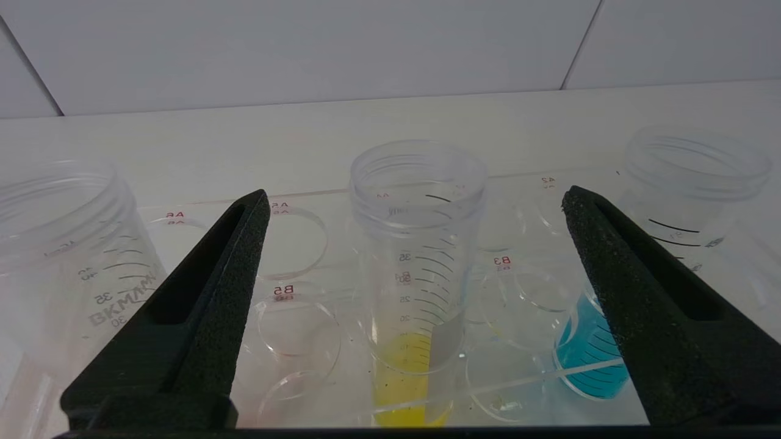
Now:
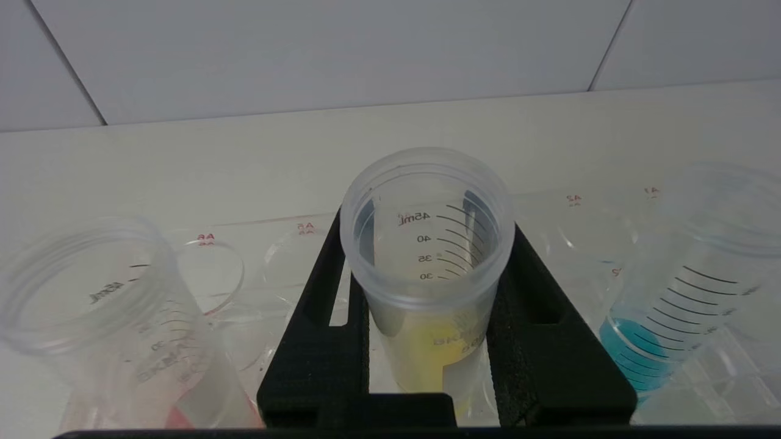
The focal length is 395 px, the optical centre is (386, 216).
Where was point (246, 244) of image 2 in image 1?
hidden
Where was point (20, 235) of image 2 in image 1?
out of view
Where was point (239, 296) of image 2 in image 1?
hidden
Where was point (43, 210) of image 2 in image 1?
out of view
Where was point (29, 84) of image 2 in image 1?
out of view
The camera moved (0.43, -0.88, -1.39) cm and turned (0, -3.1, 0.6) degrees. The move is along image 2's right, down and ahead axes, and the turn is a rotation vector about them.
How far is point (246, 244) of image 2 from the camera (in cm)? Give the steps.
Same point in image 1: hidden, so can't triangulate
Depth by eye: about 26.8 cm
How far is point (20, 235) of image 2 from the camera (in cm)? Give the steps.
Same point in image 1: out of view, so can't triangulate
Depth by eye: about 27.1 cm
